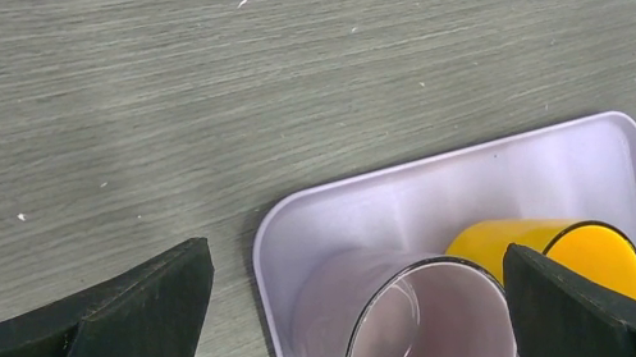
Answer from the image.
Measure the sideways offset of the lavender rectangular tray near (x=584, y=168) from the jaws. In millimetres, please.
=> Right 163 millimetres
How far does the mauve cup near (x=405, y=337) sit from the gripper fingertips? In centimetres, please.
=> About 16 centimetres
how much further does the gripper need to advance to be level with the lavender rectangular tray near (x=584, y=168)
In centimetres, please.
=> About 17 centimetres
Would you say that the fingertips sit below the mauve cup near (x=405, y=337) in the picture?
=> No
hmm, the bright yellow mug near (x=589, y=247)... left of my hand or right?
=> Right
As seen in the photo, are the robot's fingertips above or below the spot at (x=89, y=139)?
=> Below
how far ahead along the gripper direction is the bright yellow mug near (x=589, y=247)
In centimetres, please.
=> About 7 centimetres
